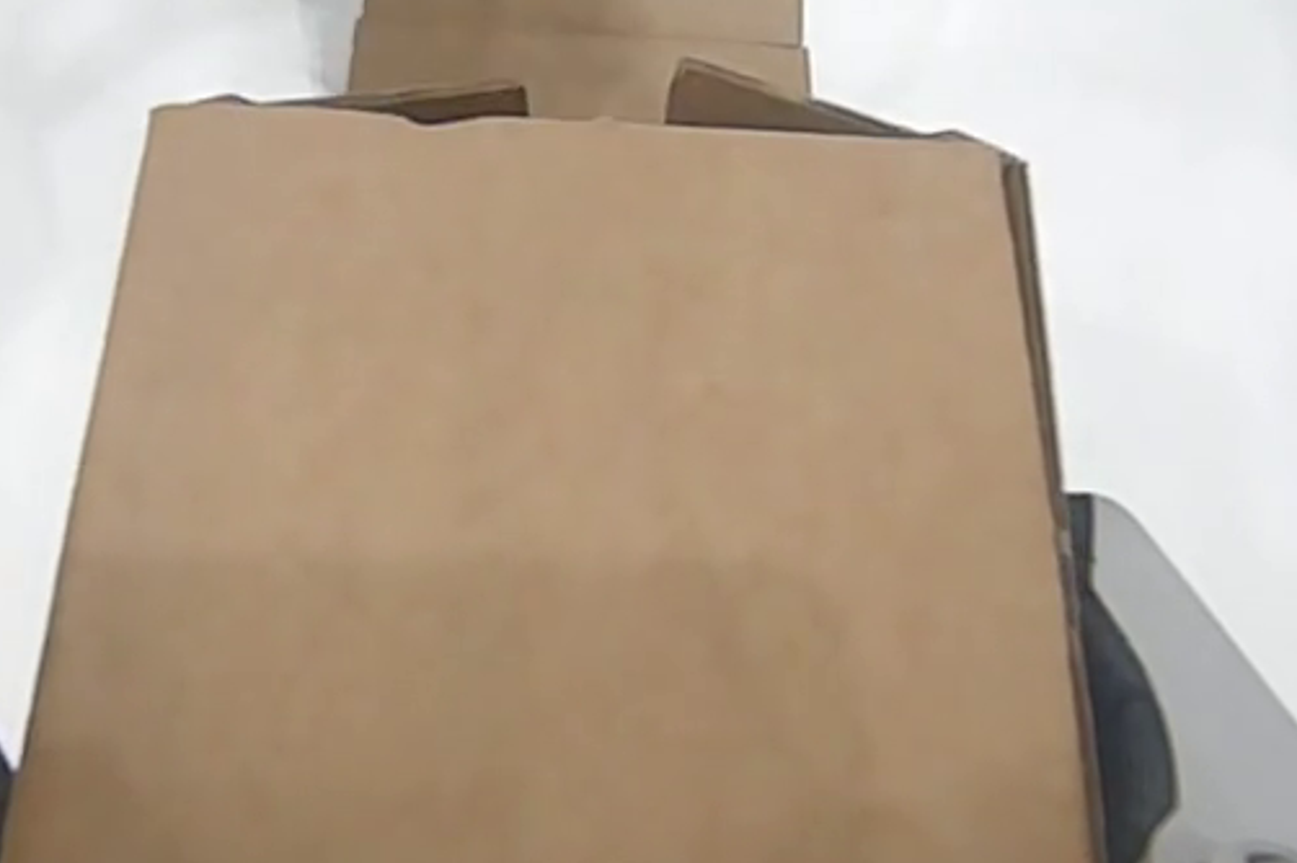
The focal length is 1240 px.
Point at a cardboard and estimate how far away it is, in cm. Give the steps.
Position in the image: (561, 608)
Endpoints: (82, 461), (1063, 519)
Apparent size = √((1063 - 82)² + (519 - 461)²) = 983 px
Real size ≈ 8.0 cm
Distance = focal length × real size / apparent size = 1240 × 8.0 / 983 = 10.1 cm
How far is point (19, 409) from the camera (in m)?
0.19
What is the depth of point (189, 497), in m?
0.10
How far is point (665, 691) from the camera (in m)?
0.09
